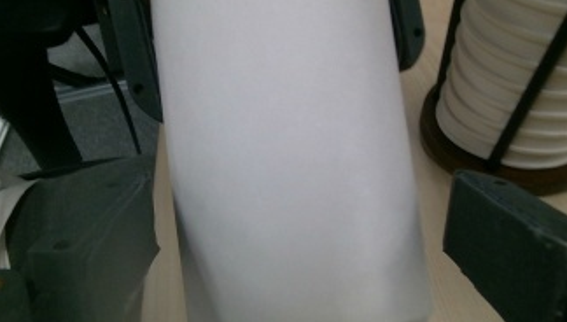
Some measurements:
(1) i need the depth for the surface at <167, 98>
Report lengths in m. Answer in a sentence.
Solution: The surface at <167, 98> lies at roughly 0.103 metres from the camera.
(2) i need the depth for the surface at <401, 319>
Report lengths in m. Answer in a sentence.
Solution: The surface at <401, 319> lies at roughly 0.094 metres from the camera.
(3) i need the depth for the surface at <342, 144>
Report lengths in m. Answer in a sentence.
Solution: The surface at <342, 144> lies at roughly 0.093 metres from the camera.
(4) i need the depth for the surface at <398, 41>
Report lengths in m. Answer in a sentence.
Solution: The surface at <398, 41> lies at roughly 0.130 metres from the camera.
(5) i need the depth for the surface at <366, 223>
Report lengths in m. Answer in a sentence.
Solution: The surface at <366, 223> lies at roughly 0.093 metres from the camera.
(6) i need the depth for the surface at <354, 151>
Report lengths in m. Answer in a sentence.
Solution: The surface at <354, 151> lies at roughly 0.094 metres from the camera.
